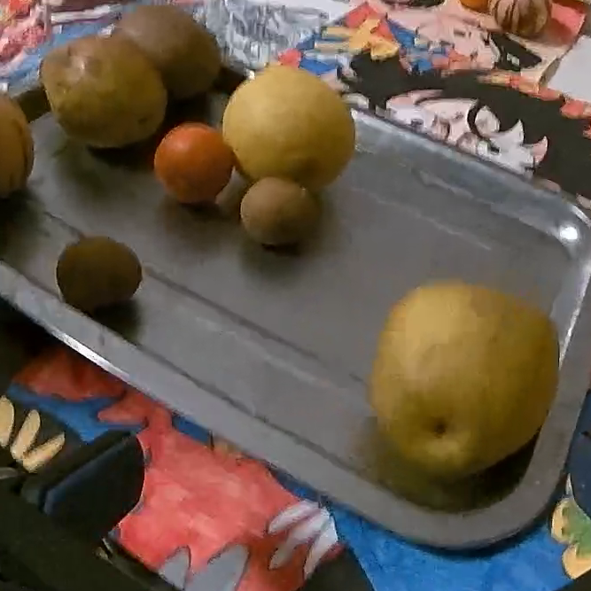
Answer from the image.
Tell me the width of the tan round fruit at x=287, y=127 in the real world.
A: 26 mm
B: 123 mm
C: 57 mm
C
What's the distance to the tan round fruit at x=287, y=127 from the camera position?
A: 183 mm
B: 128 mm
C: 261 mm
C
